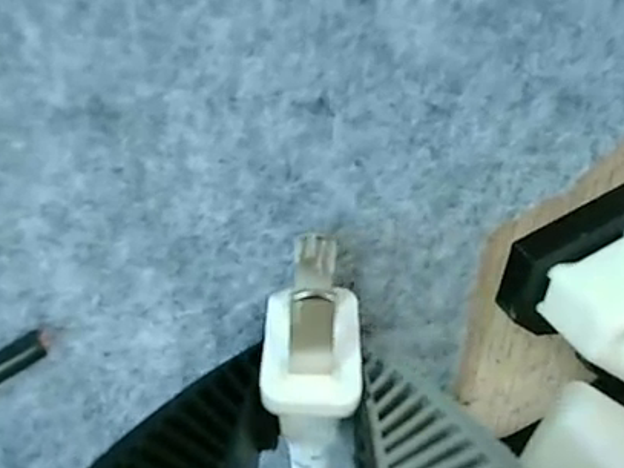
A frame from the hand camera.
Operator: Please tell me the depth of the wood board at (529, 362) as seen from the camera. A rough figure will do. Answer in a sentence.
Robot: The camera's distance to the wood board at (529, 362) comes out to 14 centimetres.
Operator: What distance is the white held plug at (312, 347) from the camera at? A rough figure will do. Answer in a sentence.
Robot: The white held plug at (312, 347) has a depth from the camera of 11 centimetres.
Operator: what depth is the prongs at (318, 253) at
A rough figure will do. Answer in a sentence.
Robot: The distance between the lens and the prongs at (318, 253) is 11 centimetres.
